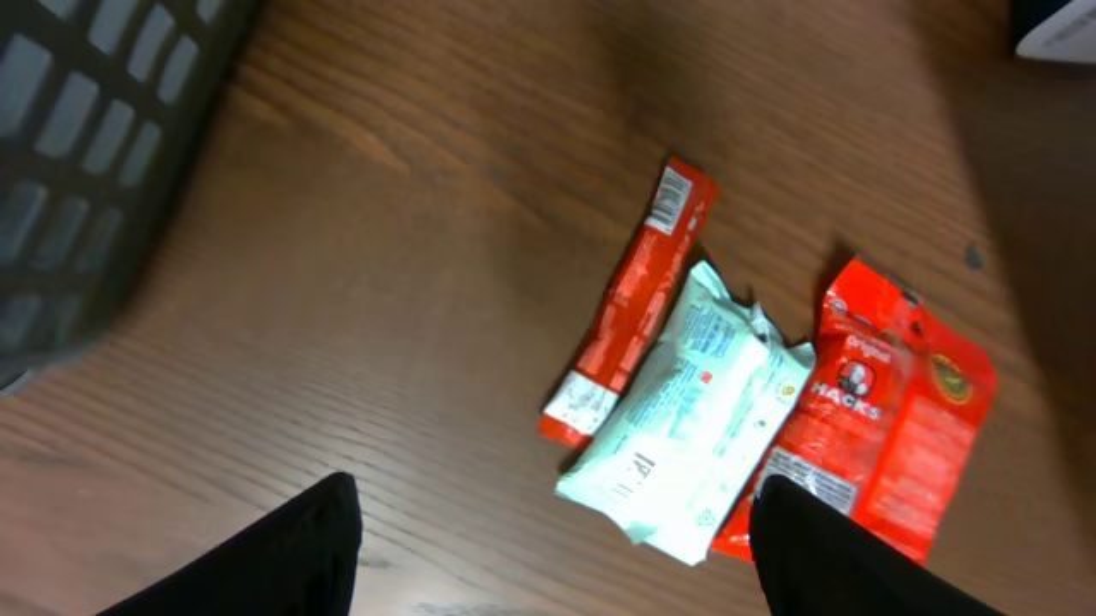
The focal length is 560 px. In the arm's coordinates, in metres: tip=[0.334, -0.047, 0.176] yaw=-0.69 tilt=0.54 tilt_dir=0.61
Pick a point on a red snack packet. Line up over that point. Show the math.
Red snack packet: at (874, 444)
Where the gripper would land: (491, 397)
Offset right in the image ~ 0.184 m
Offset up in the image ~ -0.020 m
Image right, in the arm's axes = (cos(yaw), sin(yaw)) = (cos(-0.69), sin(-0.69)) = (0.771, -0.637)
Image up, in the arm's axes = (-sin(yaw), cos(yaw)) = (0.637, 0.771)
Move = offset right * image right + offset up * image up = 0.184 * (0.771, -0.637) + (-0.020) * (0.637, 0.771) = (0.129, -0.133) m
New position = tip + move = (0.334, -0.047) + (0.129, -0.133) = (0.463, -0.180) m
Length of the move = sqrt(0.129**2 + (-0.133)**2) = 0.185 m
Lined up to begin with (within 0.02 m)? 0.185 >= 0.02, so no
